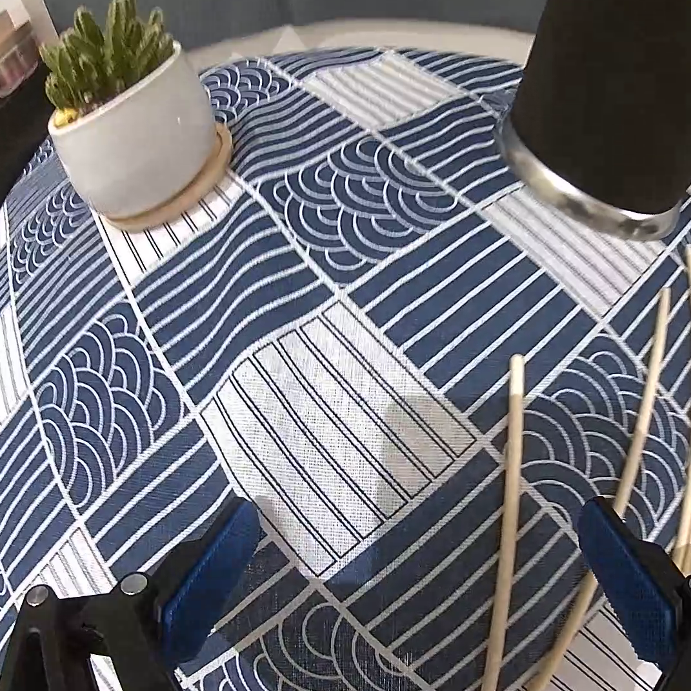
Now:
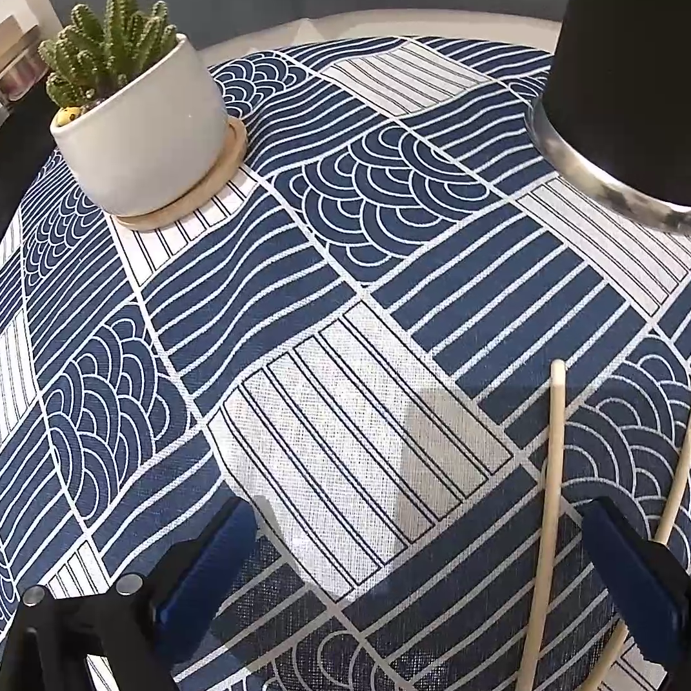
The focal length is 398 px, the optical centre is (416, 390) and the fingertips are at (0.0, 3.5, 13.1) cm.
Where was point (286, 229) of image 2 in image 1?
[270, 233]
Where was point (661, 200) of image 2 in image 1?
[619, 209]
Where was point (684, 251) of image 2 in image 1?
[639, 256]
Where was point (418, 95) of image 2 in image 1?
[394, 107]
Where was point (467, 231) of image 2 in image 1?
[436, 240]
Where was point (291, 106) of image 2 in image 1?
[275, 115]
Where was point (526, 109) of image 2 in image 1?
[494, 122]
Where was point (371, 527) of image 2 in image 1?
[351, 505]
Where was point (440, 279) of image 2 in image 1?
[410, 282]
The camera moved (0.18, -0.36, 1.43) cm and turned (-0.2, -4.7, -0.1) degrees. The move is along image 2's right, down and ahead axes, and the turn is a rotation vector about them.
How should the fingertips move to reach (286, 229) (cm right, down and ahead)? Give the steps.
In image 1: (270, 233)
Lens distortion: too large to triangulate
Depth by eye ≈ 14.3 cm
Right of the camera ≈ -5.2 cm
Down from the camera ≈ -6.4 cm
From the fingertips = (right, down, depth) - fingertips = (-5.2, -6.4, 14.3) - (0.0, 3.5, 13.1) = (-5.2, -9.9, 1.2) cm
If I closed now, would that point be between the fingertips? no
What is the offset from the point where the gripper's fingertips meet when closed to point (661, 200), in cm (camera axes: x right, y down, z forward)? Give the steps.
In image 1: (619, 209)
Lens distortion: too large to triangulate
Depth by eye ≈ 13.9 cm
Right of the camera ≈ 11.0 cm
Down from the camera ≈ -8.5 cm
From the fingertips = (right, down, depth) - fingertips = (11.0, -8.5, 13.9) - (0.0, 3.5, 13.1) = (11.0, -12.0, 0.8) cm
If I closed now, would that point be between the fingertips? no
